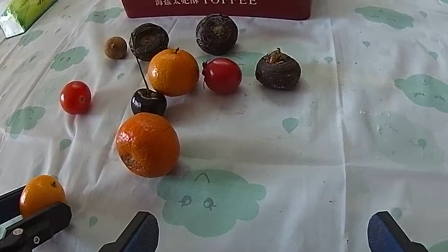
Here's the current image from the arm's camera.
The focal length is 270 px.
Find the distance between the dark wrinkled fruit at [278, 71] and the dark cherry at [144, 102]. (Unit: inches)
3.9 inches.
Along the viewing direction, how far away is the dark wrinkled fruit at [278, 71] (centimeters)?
19.7 centimeters.
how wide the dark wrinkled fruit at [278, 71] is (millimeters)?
34 millimeters.
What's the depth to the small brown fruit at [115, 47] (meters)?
0.234 meters.
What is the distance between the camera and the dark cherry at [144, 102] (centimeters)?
18.2 centimeters.
